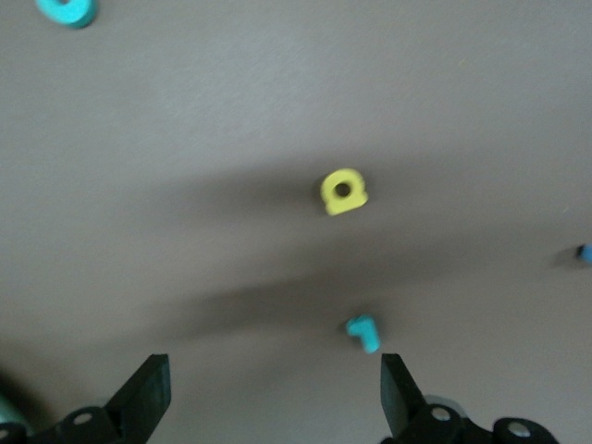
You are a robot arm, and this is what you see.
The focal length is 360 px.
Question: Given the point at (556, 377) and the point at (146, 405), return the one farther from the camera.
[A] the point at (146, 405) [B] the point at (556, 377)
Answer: B

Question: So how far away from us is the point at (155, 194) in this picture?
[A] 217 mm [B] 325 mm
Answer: A

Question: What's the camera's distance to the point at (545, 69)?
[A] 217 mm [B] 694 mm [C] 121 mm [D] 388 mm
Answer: A

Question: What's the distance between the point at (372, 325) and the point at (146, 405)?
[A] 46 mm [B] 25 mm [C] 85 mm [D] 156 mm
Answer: D

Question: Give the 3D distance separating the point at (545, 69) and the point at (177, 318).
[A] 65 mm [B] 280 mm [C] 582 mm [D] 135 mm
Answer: B

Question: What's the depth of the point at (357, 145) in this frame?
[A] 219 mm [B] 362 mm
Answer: A

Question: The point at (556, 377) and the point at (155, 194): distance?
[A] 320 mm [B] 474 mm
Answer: A

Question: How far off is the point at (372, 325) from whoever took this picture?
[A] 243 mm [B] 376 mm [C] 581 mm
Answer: A

